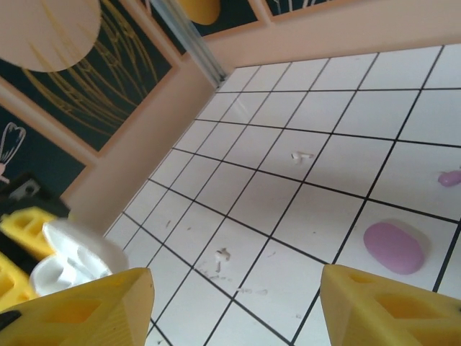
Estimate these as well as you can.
### Does nudging the lilac earbud located at <450, 176> on its left side, as the camera sees it, move it closer or farther, relative to the white earbud located at <302, 154>?
farther

### Which direction should a lid resting on the white earbud located at <302, 154> be shifted in the image to cover the lilac earbud located at <450, 176> instead, right or left?
right

### If the camera faces along -z, as in OpenGL, which would have the smaller z coordinate, the white earbud located at <302, 154> or the lilac earbud located at <450, 176>?
the white earbud

### If the arm reached for the image centre instead of the lilac case located at <392, 247>, which way would it need to shift to reach the lilac case located at <392, 247>, left or right?
right

### Under the convention that brightness falls off with distance from the lens in a depth image, which object shows up more dimly, the lilac earbud located at <450, 176> or the white earbud located at <302, 154>?
the white earbud

